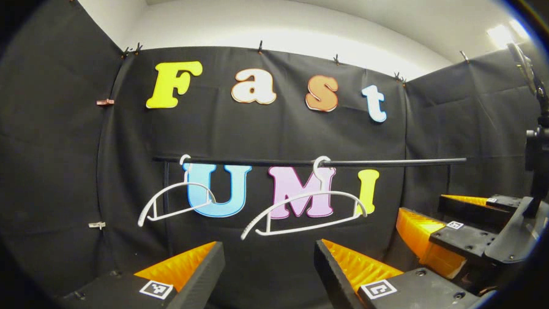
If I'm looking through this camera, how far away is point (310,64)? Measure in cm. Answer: 96.8 cm
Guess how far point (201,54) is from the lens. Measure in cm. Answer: 87.3 cm
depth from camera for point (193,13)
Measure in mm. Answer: 1060 mm
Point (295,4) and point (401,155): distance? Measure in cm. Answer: 164.2 cm
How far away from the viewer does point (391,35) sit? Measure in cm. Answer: 133.0 cm
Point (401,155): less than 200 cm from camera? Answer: yes
